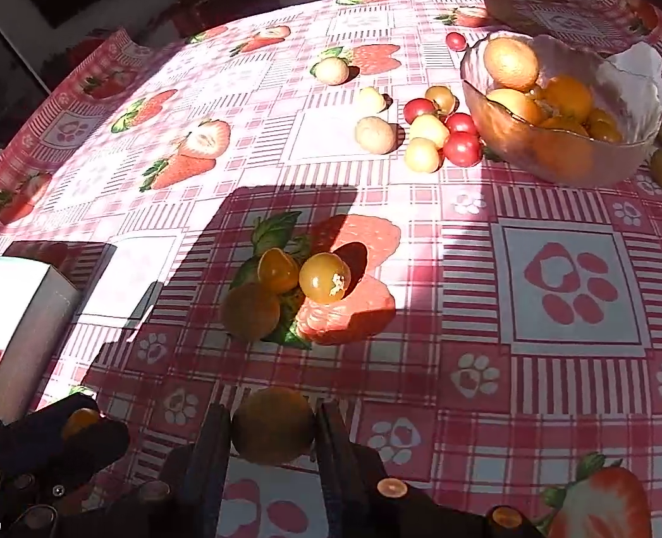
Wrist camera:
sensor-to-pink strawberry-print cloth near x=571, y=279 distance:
6.1 in.
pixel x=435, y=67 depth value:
11.3 in.
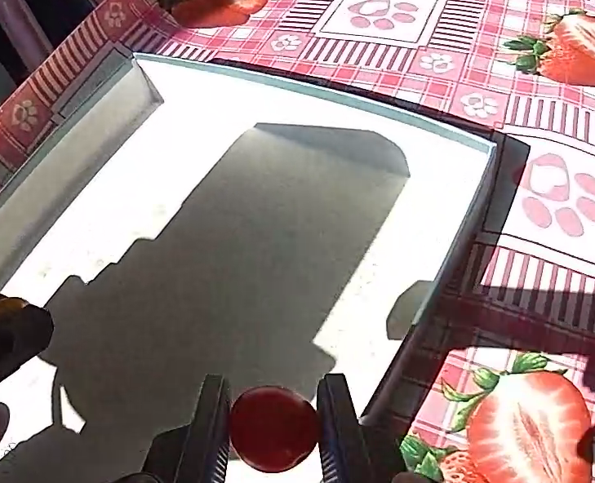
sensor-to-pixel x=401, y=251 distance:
7.9 in.
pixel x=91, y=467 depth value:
6.7 in.
